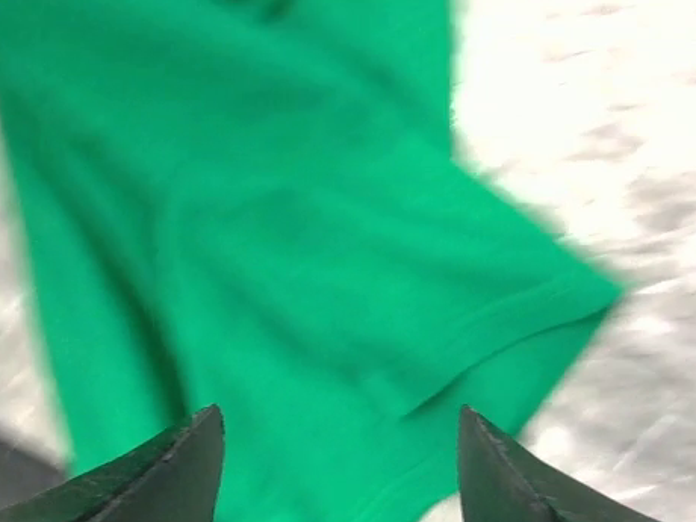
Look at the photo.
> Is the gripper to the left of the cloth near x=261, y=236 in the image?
no
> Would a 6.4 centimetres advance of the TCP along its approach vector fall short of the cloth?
yes
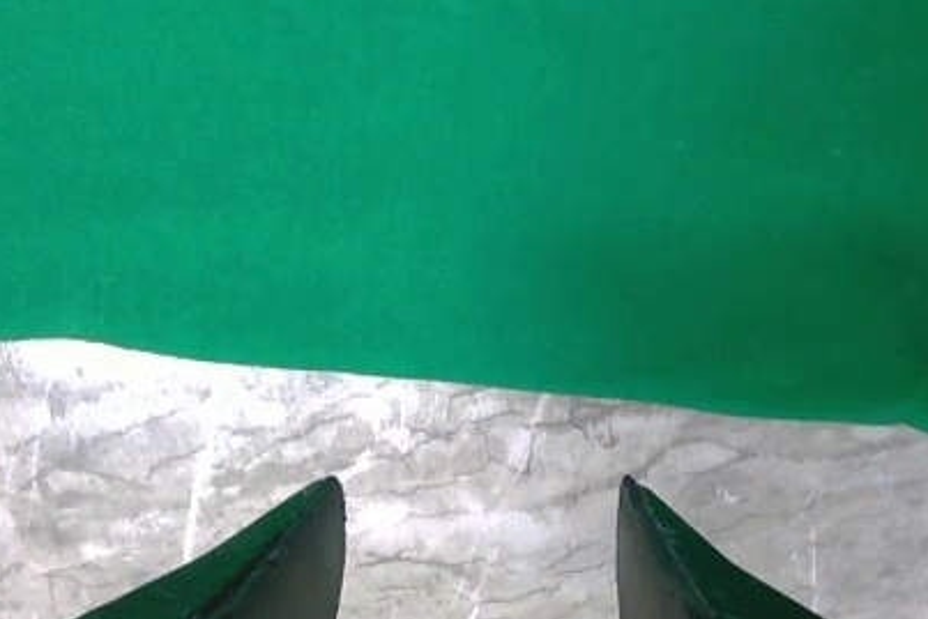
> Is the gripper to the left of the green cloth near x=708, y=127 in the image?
yes
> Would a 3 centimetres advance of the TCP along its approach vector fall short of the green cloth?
yes
